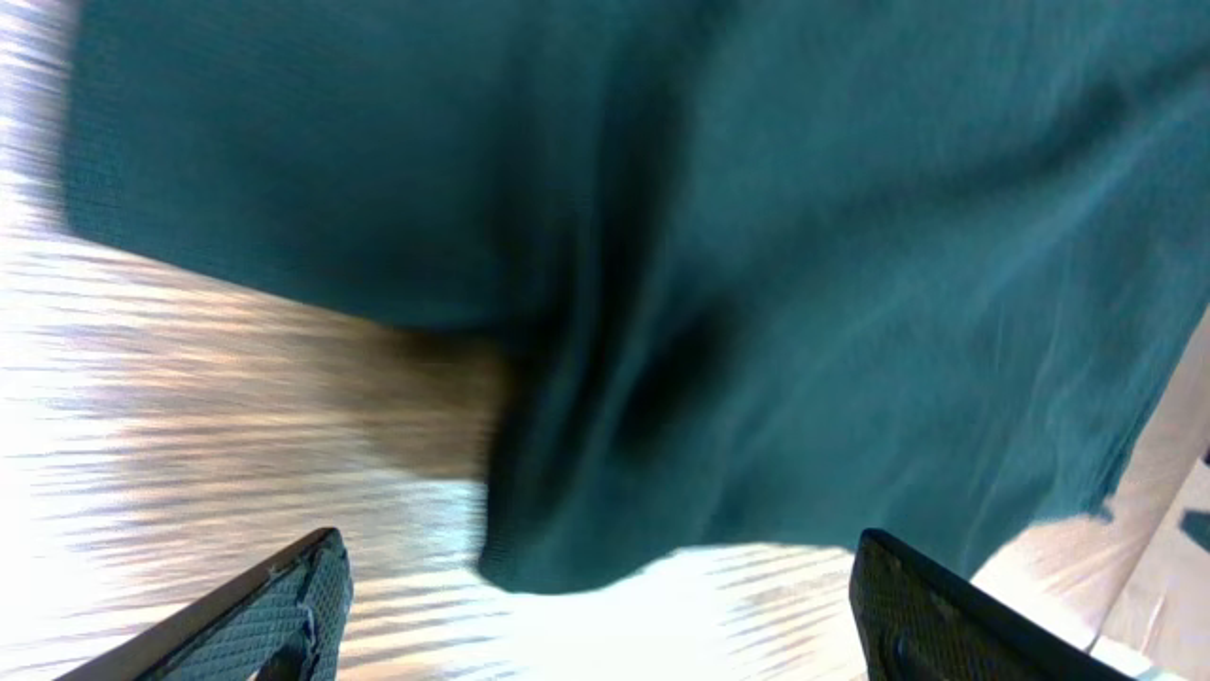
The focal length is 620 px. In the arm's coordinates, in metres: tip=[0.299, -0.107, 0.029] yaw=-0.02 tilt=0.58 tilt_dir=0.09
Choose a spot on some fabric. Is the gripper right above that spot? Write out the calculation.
Fabric: pixel (813, 227)
Where the gripper would land: (484, 429)
Error right in the image ≈ 0.099 m
Error up in the image ≈ 0.033 m
Image right, in the arm's axes = (cos(yaw), sin(yaw)) = (cos(-0.02), sin(-0.02)) = (1.000, -0.020)
Image up, in the arm's axes = (-sin(yaw), cos(yaw)) = (0.020, 1.000)
Move = error right · image right + error up · image up = 0.099 · (1.000, -0.020) + 0.033 · (0.020, 1.000) = (0.100, 0.031) m
New position = tip + move = (0.299, -0.107) + (0.100, 0.031) = (0.399, -0.076) m
Length of the move = √(0.100² + 0.031²) = 0.105 m
Lined up (within 0.02 m)? 0.105 ≥ 0.02, so no
